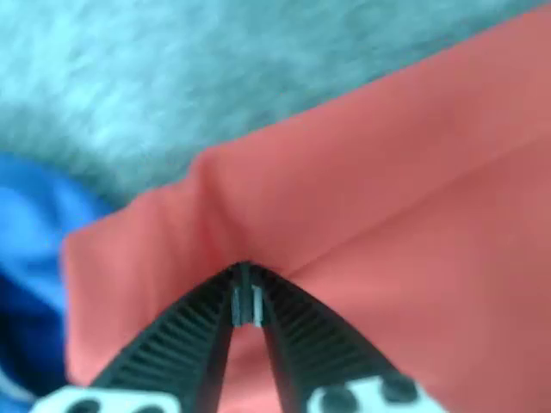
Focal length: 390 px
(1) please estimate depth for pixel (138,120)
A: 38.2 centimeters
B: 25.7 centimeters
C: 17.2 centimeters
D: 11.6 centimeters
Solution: D: 11.6 centimeters
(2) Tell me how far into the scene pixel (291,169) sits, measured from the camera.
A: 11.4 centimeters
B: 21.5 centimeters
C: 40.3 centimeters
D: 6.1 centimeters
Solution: A: 11.4 centimeters
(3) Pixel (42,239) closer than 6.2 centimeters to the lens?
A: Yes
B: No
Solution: B: No
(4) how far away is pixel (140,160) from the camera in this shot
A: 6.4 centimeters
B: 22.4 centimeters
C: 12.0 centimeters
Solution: C: 12.0 centimeters
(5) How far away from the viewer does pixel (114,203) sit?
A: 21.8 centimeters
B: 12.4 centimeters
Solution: B: 12.4 centimeters
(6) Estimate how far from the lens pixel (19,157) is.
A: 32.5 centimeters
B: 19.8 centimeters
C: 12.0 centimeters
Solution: C: 12.0 centimeters
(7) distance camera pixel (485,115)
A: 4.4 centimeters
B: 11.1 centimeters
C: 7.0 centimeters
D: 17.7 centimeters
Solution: B: 11.1 centimeters
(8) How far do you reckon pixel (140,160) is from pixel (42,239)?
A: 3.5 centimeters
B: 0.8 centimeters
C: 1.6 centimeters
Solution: A: 3.5 centimeters
